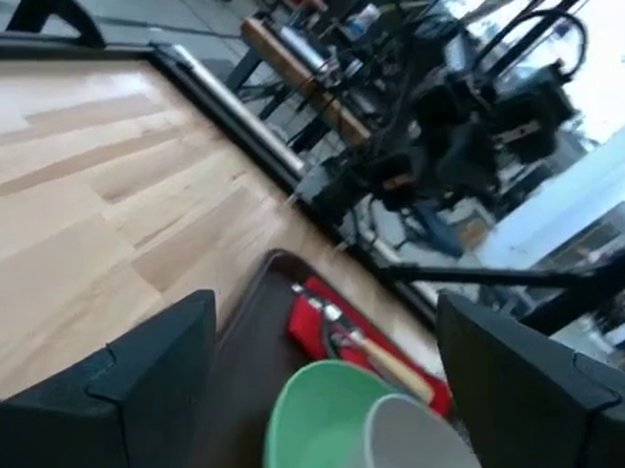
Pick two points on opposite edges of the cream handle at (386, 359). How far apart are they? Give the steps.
Physical size ≈ 10.9 cm
Endpoints: (362, 339), (432, 397)
Size in the image = sqrt((432 - 362)^2 + (397 - 339)^2) = 91 px
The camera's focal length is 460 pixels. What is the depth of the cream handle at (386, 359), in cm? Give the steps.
Distance = focal length * physical size / size in the image = 460 * 10.9 / 91 = 55.1 cm
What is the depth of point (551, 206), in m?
4.568
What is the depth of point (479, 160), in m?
0.448
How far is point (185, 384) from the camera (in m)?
0.085
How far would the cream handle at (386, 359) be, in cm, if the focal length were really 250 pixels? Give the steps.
Distance = focal length * physical size / size in the image = 250 * 10.9 / 91 = 29.9 cm
